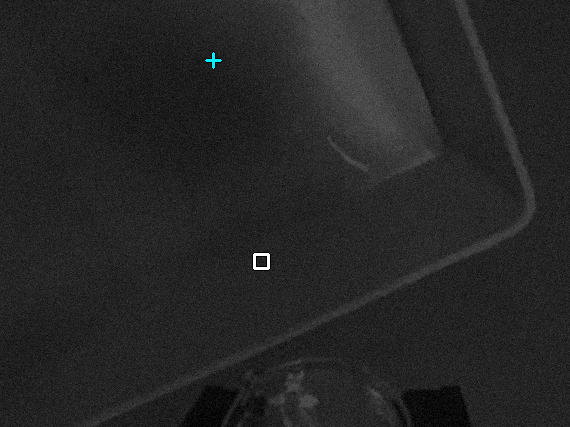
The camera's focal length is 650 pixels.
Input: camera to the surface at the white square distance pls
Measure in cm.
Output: 33.0
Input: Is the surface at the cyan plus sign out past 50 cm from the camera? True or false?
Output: False
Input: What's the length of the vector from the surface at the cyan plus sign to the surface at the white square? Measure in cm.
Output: 10.2
